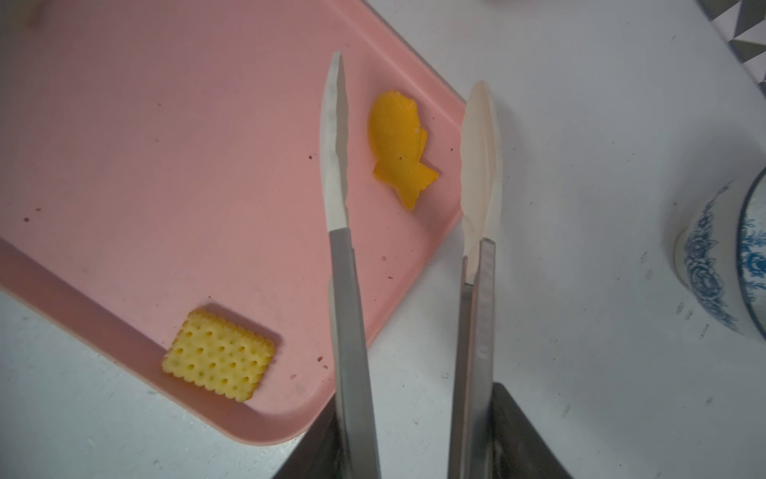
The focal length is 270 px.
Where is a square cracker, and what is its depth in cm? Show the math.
Pixel: (218, 355)
Edges: (176, 337), (262, 376)
Span in pixels = sqrt((262 - 176)^2 + (376 - 337)^2) = 94 px
True span ≈ 4.8 cm
Depth = focal length * true span / span in pixels = 270 * 4.8 / 94 = 13.8 cm
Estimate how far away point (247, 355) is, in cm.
14.6
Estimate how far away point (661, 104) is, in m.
0.23
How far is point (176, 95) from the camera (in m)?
0.15
